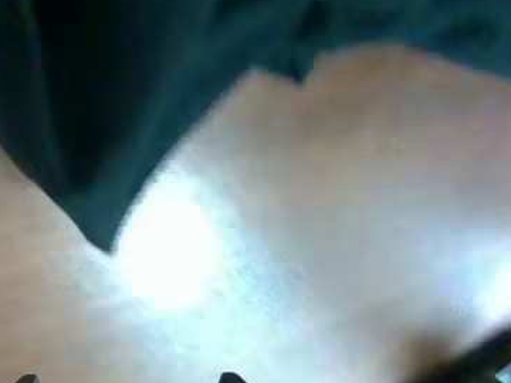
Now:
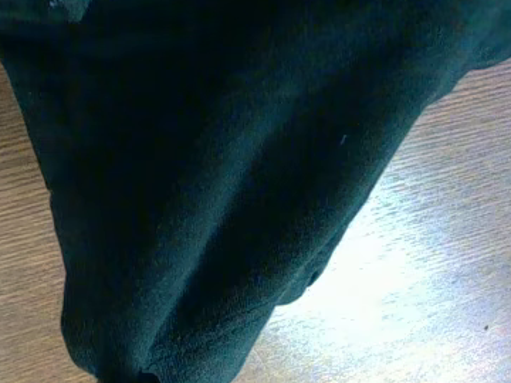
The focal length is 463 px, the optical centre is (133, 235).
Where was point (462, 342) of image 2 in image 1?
[338, 378]
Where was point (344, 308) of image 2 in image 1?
[255, 360]
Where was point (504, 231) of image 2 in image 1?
[374, 286]
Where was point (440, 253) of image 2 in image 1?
[330, 307]
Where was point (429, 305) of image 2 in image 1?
[318, 350]
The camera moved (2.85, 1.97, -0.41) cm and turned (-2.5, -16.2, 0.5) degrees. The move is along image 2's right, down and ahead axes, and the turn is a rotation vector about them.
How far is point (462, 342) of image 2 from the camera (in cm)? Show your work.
Same point in image 1: (338, 378)
Lens distortion: small
Without the rotation = (338, 378) rotated by (2.5, 16.2, -0.5) degrees = (519, 379)
Disparity in x = 519 − 462 = 57 px
Pixels from centre = 519 − 133 = 386 px
Depth = (focal length × move right − pixels from centre × move ahead) ÷ disparity = (463 × 2.85 − 386 × (-0.41)) ÷ 57 = (1319.55 − (-158.26)) ÷ 57 = 1477.81 ÷ 57 = 25.9 cm
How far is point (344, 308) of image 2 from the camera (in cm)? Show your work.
Same point in image 1: (255, 360)
Lens distortion: small
Without the rotation = (255, 360) rotated by (2.5, 16.2, -0.5) degrees = (409, 351)
Disparity in x = 409 − 344 = 65 px
Pixels from centre = 409 − 133 = 276 px
Depth = (focal length × move right − pixels from centre × move ahead) ÷ disparity = (463 × 2.85 − 276 × (-0.41)) ÷ 65 = (1319.55 − (-113.16)) ÷ 65 = 1432.71 ÷ 65 = 22.0 cm
